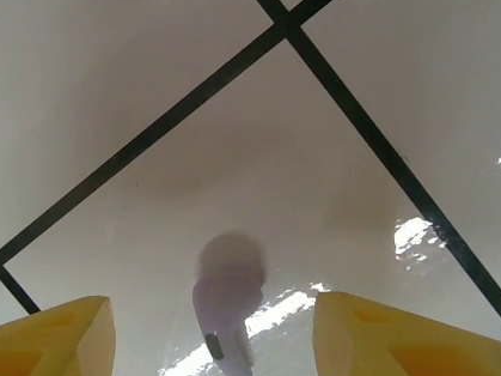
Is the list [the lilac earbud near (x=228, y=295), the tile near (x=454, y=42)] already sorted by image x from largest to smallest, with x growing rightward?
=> no
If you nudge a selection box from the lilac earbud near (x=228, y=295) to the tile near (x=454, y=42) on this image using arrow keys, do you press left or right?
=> right
